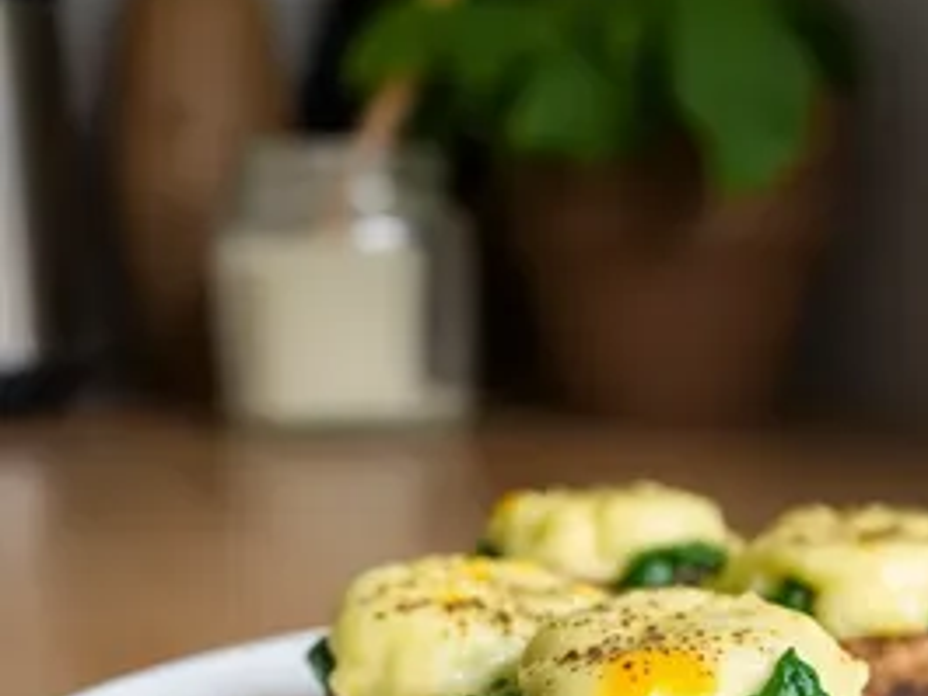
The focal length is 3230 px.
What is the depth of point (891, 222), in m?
1.365
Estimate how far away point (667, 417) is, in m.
1.363
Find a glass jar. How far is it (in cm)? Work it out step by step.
Pixel: (344, 288)
Edge pixels: (309, 138), (372, 424)
Apparent size = √((372 - 309)² + (424 - 138)²) = 293 px
Real size ≈ 12.1 cm
Depth = focal length × real size / apparent size = 3230 × 12.1 / 293 = 133.4 cm
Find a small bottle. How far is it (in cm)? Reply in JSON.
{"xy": [187, 113], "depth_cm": 142.9}
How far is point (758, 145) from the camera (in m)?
1.242
